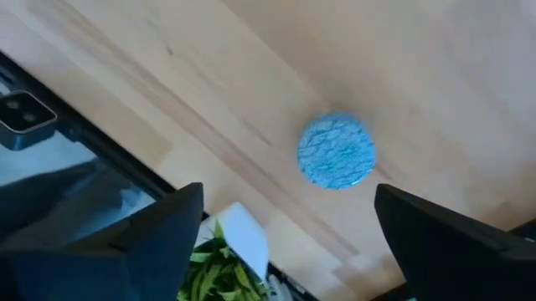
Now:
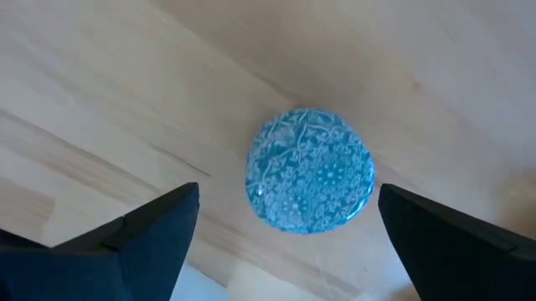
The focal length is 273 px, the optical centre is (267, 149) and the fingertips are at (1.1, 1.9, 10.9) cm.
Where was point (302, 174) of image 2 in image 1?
[332, 148]
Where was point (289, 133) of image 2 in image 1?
[328, 123]
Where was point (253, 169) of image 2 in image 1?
[303, 140]
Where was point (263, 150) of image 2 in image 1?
[310, 131]
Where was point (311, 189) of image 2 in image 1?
[336, 158]
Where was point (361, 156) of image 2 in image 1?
[367, 144]
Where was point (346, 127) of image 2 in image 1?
[360, 126]
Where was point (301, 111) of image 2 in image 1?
[337, 112]
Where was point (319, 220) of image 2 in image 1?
[337, 179]
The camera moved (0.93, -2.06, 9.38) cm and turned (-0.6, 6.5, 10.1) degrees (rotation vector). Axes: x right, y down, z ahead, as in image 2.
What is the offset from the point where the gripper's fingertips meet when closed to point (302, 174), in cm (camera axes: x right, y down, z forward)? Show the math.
In image 1: (332, 148)
Lens distortion: small
With the camera's turn undone = (332, 148) rotated by (0.6, -6.5, -10.1) degrees = (299, 137)
Disparity in y = 137 - 174 = -37 px
Pixels from centre = 137 - 149 = -12 px
Depth = (focal length * move down - pixels from centre * move ahead) / disparity = (273 * (-2.06) - (-12) * 9.38) / (-37) = (-562.38 - (-112.56)) / (-37) = -449.82 / (-37) = 12.2 cm
Right of the camera = (x - centre x) * depth / focal length = (302 - 267) * 12.2 / 273 = 1.6 cm
Down from the camera = (y - centre y) * depth / focal length = (174 - 149) * 12.2 / 273 = 1.1 cm
Offset = (right, down, depth) - fingertips = (1.6, 1.1, 12.2) - (1.1, 1.9, 10.9) = (0.5, -0.8, 1.3) cm
If I closed now, would that point be between the fingertips? maybe
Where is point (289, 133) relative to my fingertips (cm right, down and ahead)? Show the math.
In image 1: (328, 123)
Lens distortion: small
With the camera's turn undone = (328, 123) rotated by (0.6, -6.5, -10.1) degrees = (291, 113)
Disparity in y = 113 - 133 = -20 px
Pixels from centre = 113 - 149 = -36 px
Depth = (focal length * move down - pixels from centre * move ahead) / disparity = (273 * (-2.06) - (-36) * 9.38) / (-20) = (-562.38 - (-337.68)) / (-20) = -224.7 / (-20) = 11.2 cm
Right of the camera = (x - centre x) * depth / focal length = (289 - 267) * 11.2 / 273 = 0.9 cm
Down from the camera = (y - centre y) * depth / focal length = (133 - 149) * 11.2 / 273 = -0.7 cm
Offset = (right, down, depth) - fingertips = (0.9, -0.7, 11.2) - (1.1, 1.9, 10.9) = (-0.2, -2.6, 0.3) cm
If I closed now, would that point be between the fingertips? no
